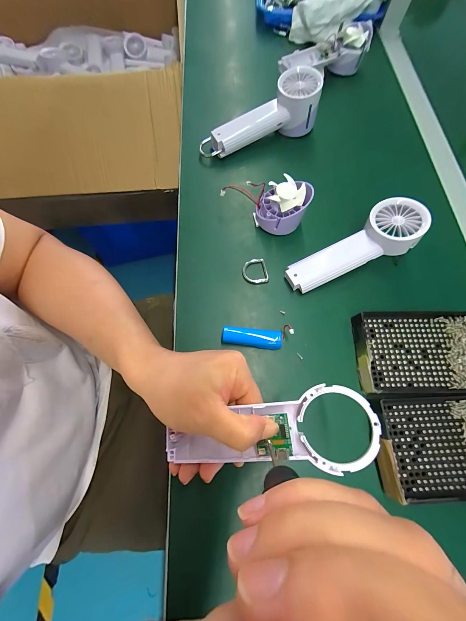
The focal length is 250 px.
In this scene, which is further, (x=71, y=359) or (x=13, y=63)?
(x=13, y=63)

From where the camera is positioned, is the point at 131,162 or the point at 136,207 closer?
the point at 131,162

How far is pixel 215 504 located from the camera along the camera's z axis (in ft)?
0.678

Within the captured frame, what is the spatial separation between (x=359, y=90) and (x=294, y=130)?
0.172m

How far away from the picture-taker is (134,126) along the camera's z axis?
1.488ft

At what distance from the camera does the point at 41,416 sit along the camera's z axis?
0.935 ft

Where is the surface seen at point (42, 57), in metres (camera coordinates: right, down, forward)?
(-0.508, -0.676, 0.667)

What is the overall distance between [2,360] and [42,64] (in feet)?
2.823

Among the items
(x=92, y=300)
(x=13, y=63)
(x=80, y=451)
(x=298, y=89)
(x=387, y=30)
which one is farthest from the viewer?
(x=13, y=63)

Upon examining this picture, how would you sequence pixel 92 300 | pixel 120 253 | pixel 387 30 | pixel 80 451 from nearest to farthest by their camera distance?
1. pixel 92 300
2. pixel 80 451
3. pixel 387 30
4. pixel 120 253

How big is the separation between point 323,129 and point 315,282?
11.52 inches

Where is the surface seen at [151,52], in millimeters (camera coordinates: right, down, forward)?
(-239, -753, 728)

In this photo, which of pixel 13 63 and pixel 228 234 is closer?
pixel 228 234

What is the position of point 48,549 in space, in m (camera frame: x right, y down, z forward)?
(-0.255, 0.331, 0.346)

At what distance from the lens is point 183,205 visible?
362 mm

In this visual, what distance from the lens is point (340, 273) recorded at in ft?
0.996

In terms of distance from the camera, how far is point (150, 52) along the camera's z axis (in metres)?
0.730

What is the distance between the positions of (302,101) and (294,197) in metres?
0.164

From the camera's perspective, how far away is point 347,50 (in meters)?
0.426

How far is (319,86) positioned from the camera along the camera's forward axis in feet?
1.143

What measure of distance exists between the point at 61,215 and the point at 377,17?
3.003 ft

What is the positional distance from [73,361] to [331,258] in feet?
1.192

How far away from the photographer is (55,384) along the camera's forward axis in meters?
0.308
